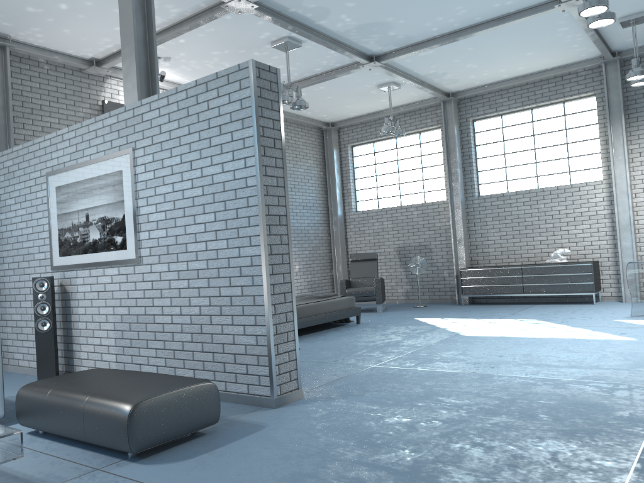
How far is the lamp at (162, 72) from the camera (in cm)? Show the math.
Opposite edges: (160, 57), (162, 82)
Real size: about 35.4 cm
Size in the image = sqrt((162 - 160)^2 + (82 - 57)^2) = 25 px
Focal length: about 560 px
Depth = focal length * real size / size in the image = 560 * 35.4 / 25 = 793.0 cm
